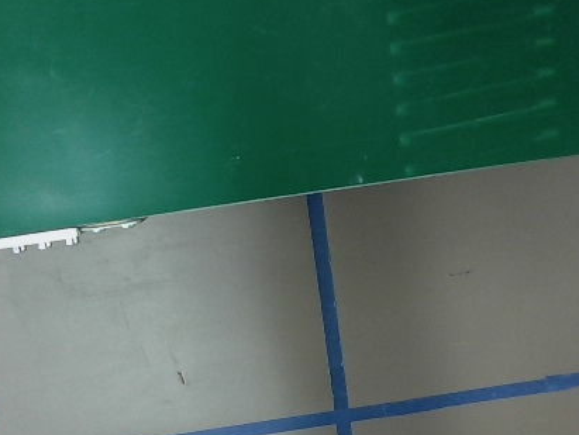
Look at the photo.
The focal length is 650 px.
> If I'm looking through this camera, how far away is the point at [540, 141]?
The camera is 344 mm from the point at [540, 141].
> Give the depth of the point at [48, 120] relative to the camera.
Approximately 325 mm.
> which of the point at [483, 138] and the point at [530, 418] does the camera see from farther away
My answer is the point at [530, 418].
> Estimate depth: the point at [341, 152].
About 337 mm.
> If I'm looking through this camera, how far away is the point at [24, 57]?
Approximately 320 mm.
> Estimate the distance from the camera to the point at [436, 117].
It's about 339 mm away.
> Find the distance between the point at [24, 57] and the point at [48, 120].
Roughly 33 mm in a straight line.
